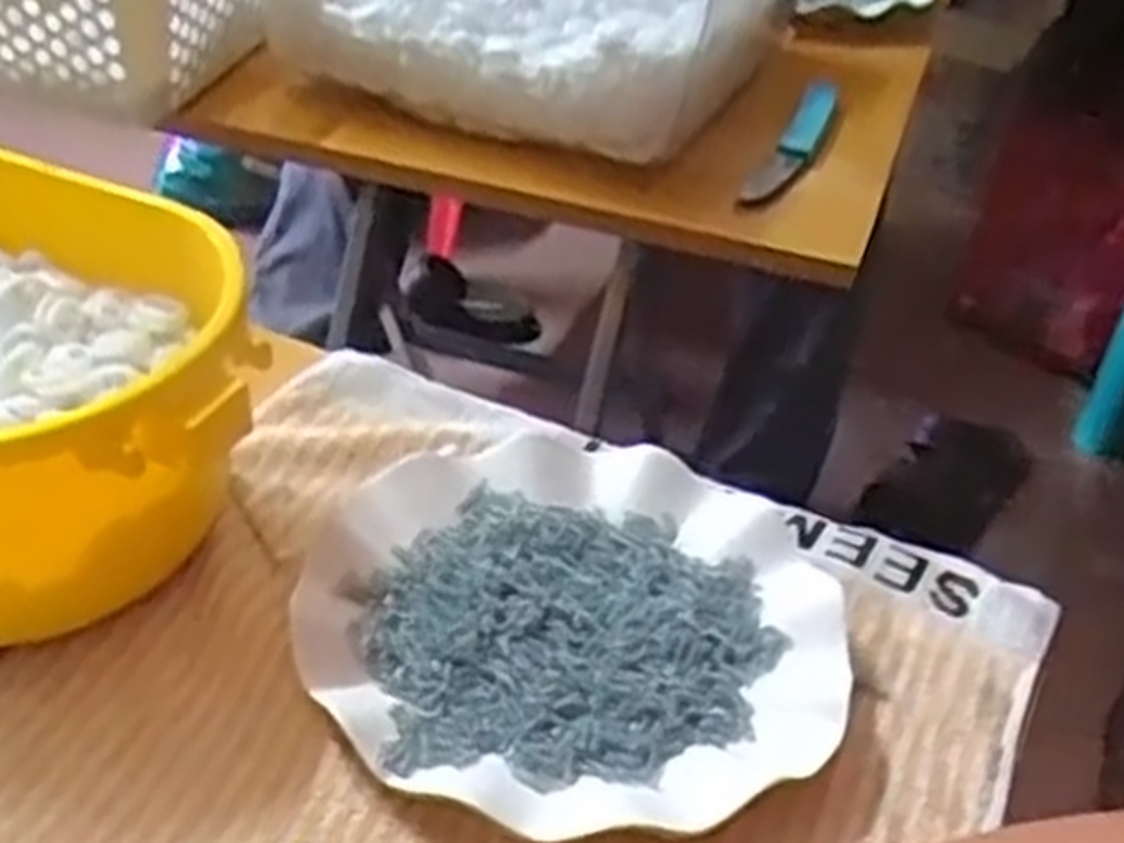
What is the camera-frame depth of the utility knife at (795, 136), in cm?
82.1
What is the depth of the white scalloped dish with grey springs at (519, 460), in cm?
47.4
